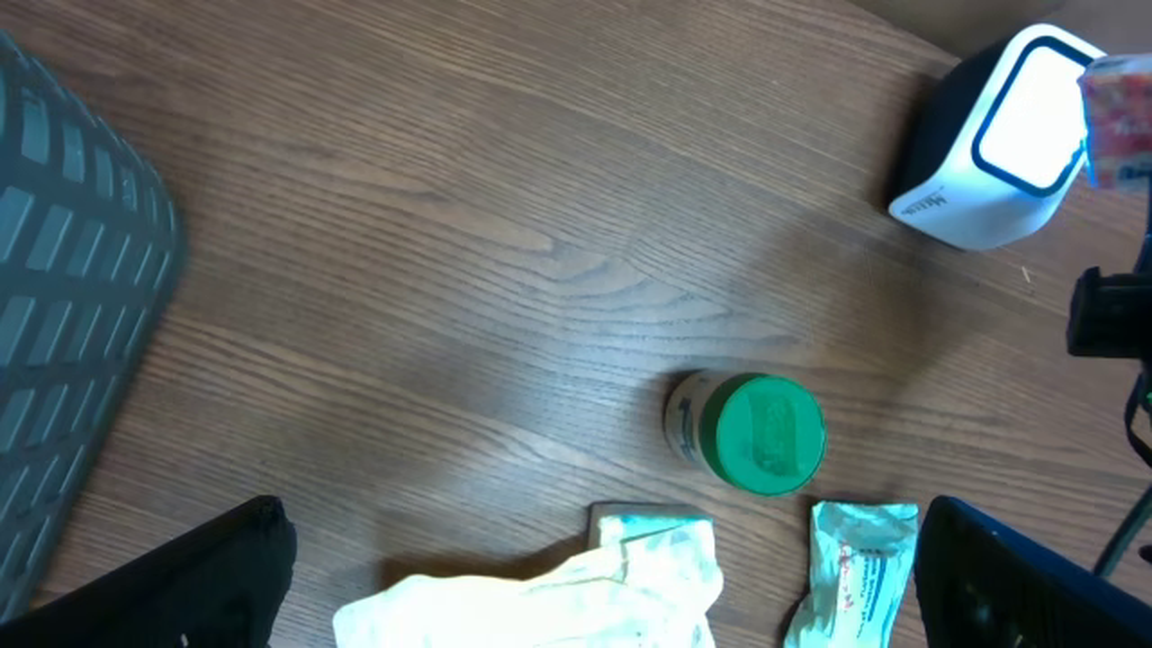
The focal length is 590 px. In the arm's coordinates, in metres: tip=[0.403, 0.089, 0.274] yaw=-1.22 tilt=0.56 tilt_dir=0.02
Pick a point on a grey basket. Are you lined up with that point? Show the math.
Grey basket: pixel (90, 222)
Where the gripper would land: (485, 409)
Offset right in the image ≈ -0.158 m
Offset up in the image ≈ 0.080 m
Image right, in the arm's axes = (cos(yaw), sin(yaw)) = (cos(-1.22), sin(-1.22)) = (0.344, -0.939)
Image up, in the arm's axes = (-sin(yaw), cos(yaw)) = (0.939, 0.344)
Move = offset right * image right + offset up * image up = -0.158 * (0.344, -0.939) + 0.080 * (0.939, 0.344) = (0.021, 0.176) m
New position = tip + move = (0.403, 0.089) + (0.021, 0.176) = (0.424, 0.265) m
Length of the move = sqrt(0.021^2 + 0.176^2) = 0.177 m
Lined up (within 0.02 m)? 0.177 >= 0.02, so no
